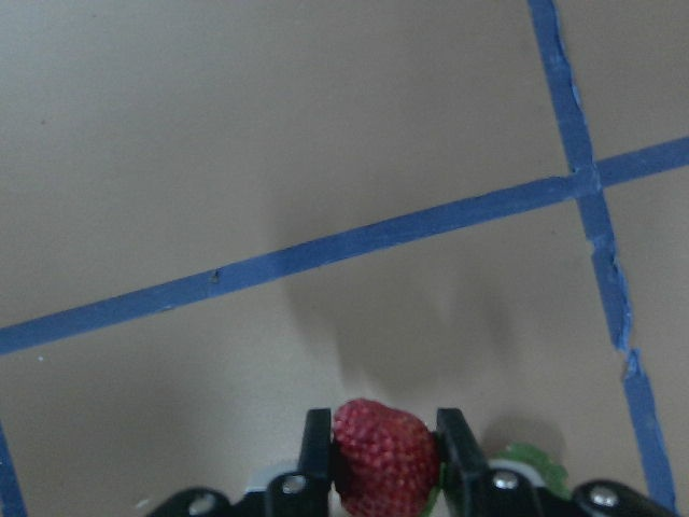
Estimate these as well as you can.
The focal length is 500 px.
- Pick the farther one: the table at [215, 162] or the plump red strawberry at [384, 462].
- I'd go with the table.
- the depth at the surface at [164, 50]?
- Roughly 18.2cm from the viewpoint.
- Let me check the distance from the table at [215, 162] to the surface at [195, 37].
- Roughly 4.6cm in a straight line.
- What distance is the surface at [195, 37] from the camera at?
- 18.2cm, roughly.
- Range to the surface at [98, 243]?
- Approximately 18.5cm.
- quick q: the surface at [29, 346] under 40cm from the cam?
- Yes.
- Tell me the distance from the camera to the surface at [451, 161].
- Somewhere near 18.0cm.
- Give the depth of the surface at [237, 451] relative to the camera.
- It's roughly 18.6cm from the lens.
